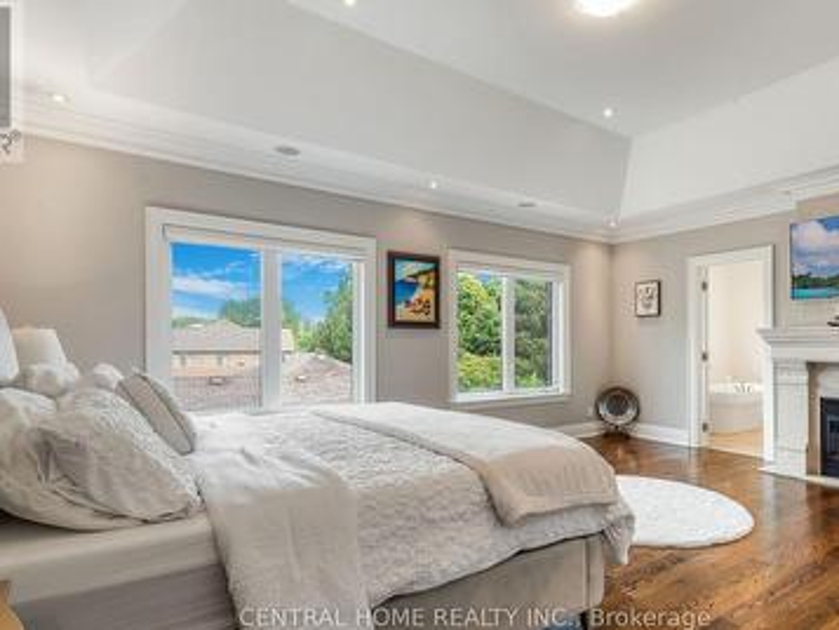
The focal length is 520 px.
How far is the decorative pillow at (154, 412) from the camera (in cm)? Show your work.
Edges: (127, 374), (195, 449)
Actual size: about 37.9 cm
Size in the image = sqrt((195 - 127)^2 + (449 - 374)^2) = 101 px
Distance = focal length * actual size / size in the image = 520 * 37.9 / 101 = 195.1 cm
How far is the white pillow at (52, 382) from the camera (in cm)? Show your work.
Edges: (15, 380), (79, 380)
Actual size: about 21.1 cm
Size in the image = 79 - 15 = 64 px
Distance = focal length * actual size / size in the image = 520 * 21.1 / 64 = 171.4 cm
